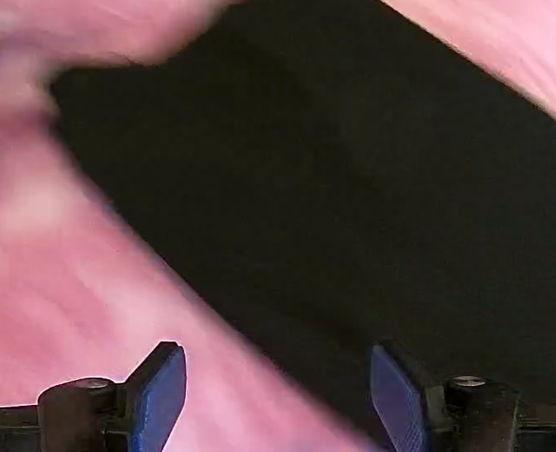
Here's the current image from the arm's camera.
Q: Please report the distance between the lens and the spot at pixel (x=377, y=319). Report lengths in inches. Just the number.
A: 8.4
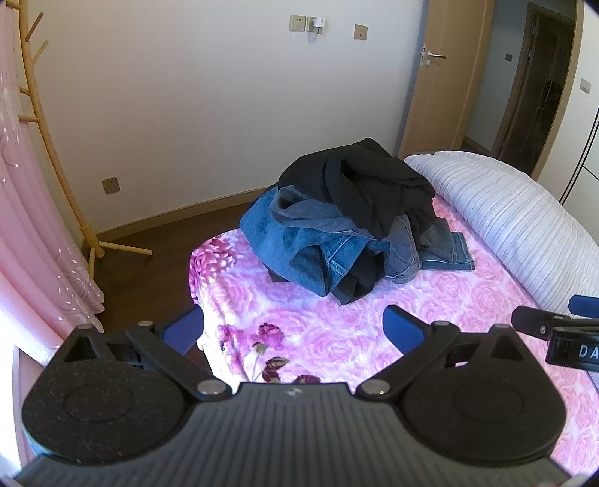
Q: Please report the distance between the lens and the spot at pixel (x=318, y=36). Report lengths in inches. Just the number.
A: 44.6
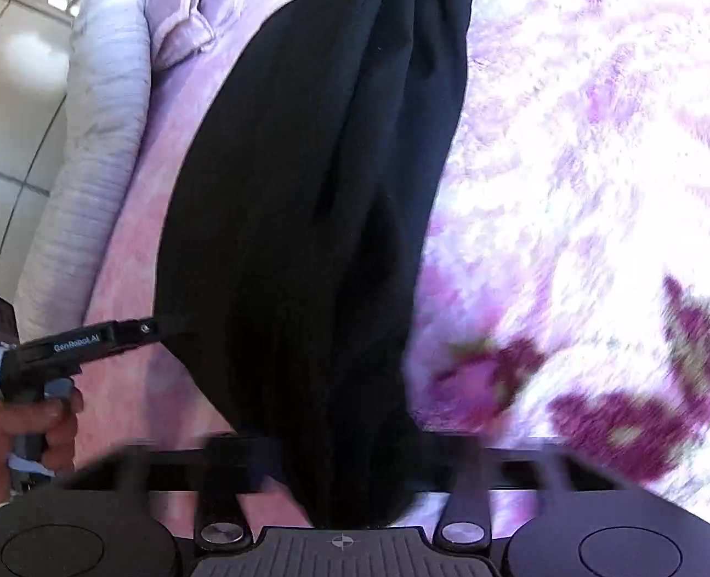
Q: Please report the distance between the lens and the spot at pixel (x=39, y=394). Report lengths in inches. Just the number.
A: 8.7
